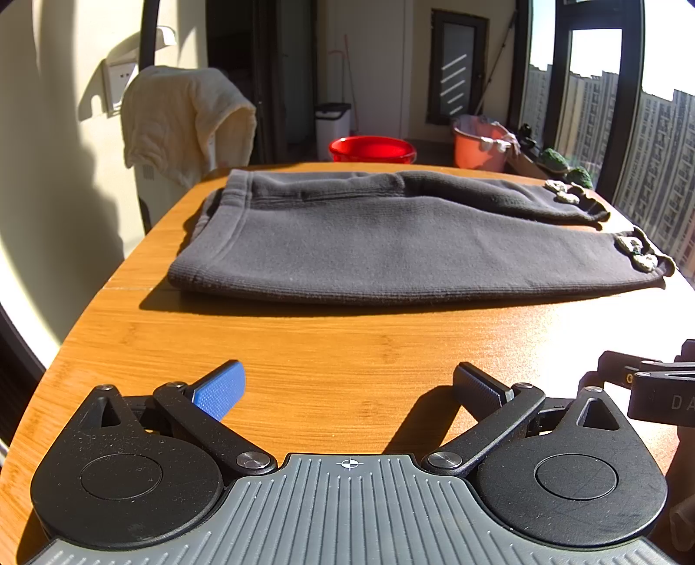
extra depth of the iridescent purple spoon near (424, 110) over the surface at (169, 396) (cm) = not in view
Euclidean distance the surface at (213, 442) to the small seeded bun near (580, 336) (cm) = no small seeded bun in view
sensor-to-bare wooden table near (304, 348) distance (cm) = 17.2
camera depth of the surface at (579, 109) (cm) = 121.3
